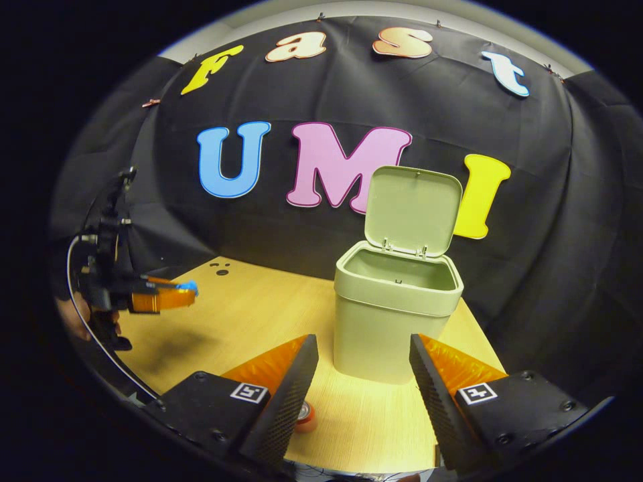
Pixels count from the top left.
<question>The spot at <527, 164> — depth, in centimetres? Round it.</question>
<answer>38</answer>
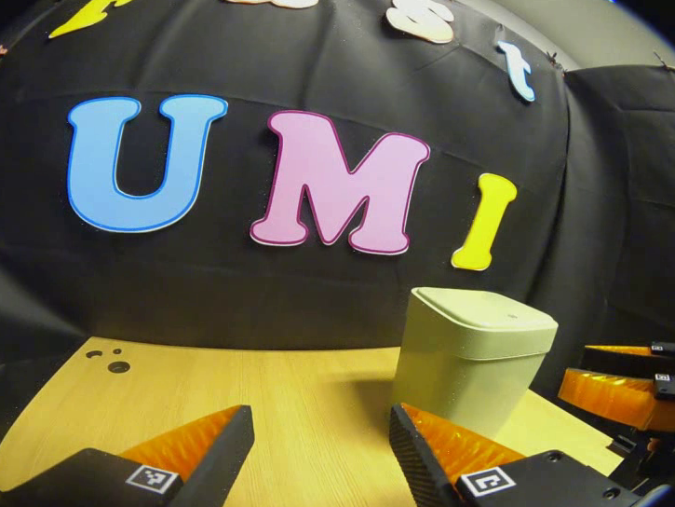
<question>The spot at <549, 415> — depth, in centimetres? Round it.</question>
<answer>48</answer>
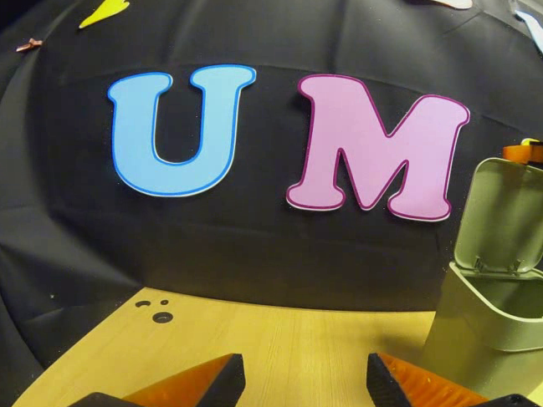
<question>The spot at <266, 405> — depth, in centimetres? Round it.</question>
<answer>32</answer>
